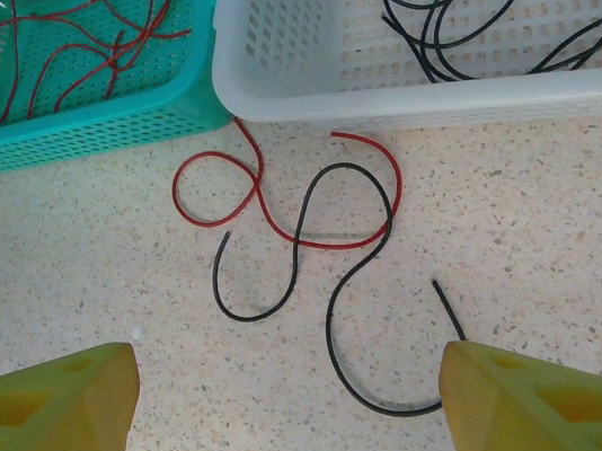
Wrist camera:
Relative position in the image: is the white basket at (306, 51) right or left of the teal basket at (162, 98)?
Right.
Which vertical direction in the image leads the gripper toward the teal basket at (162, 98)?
Up.
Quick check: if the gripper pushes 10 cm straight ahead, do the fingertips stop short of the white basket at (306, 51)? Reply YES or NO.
YES.
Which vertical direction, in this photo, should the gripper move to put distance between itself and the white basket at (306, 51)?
Down.
